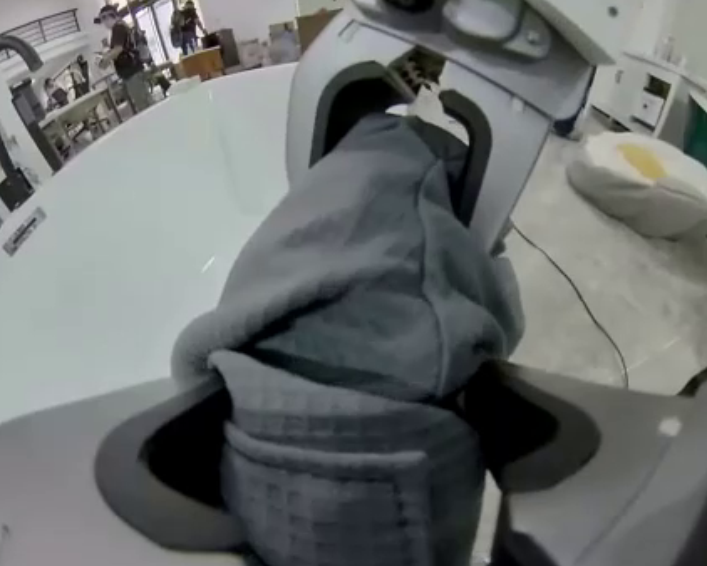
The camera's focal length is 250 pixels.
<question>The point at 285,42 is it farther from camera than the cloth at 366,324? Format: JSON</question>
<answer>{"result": true}</answer>
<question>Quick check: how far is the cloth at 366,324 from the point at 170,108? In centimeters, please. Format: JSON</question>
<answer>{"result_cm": 81.0}</answer>
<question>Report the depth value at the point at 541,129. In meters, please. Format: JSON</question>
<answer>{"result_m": 0.072}</answer>
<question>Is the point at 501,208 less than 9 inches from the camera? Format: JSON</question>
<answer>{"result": true}</answer>
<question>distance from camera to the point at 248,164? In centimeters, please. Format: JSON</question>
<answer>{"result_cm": 71.2}</answer>
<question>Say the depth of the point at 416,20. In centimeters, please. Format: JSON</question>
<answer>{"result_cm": 6.1}</answer>
